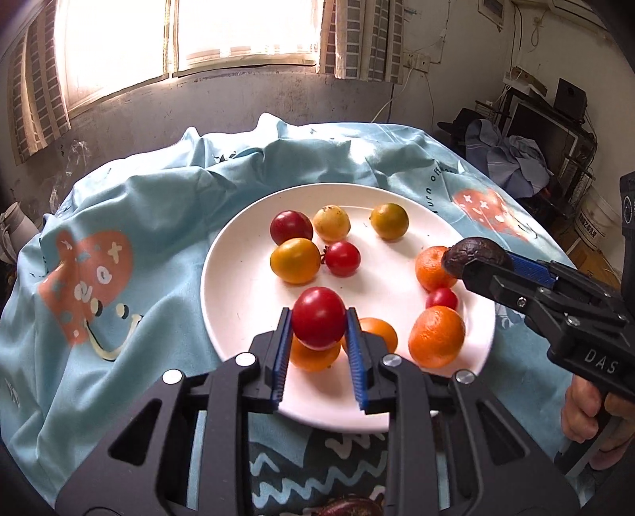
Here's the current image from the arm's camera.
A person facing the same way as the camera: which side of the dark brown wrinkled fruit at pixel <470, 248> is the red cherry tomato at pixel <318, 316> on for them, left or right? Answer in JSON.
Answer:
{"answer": "left"}
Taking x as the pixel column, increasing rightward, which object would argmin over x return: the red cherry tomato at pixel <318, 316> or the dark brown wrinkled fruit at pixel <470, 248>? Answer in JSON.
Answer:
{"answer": "the red cherry tomato"}
